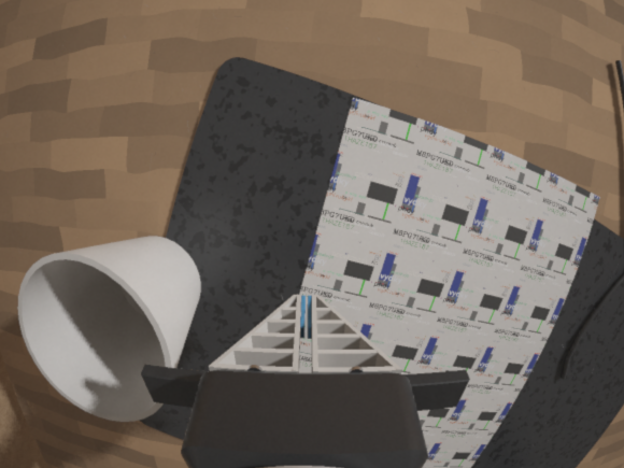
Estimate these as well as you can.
**What is the distance between the camera and the cup @ column 105, row 322?
[A] 0.635 m [B] 0.199 m [C] 0.355 m**
B

**Which of the two, the surface at column 410, row 362 or the surface at column 160, row 266, is further from the camera?
[A] the surface at column 410, row 362 [B] the surface at column 160, row 266**
A

**How far from the cup @ column 105, row 322 is the surface at column 410, row 362?
[A] 0.471 m [B] 1.034 m [C] 0.214 m [D] 2.271 m**
C

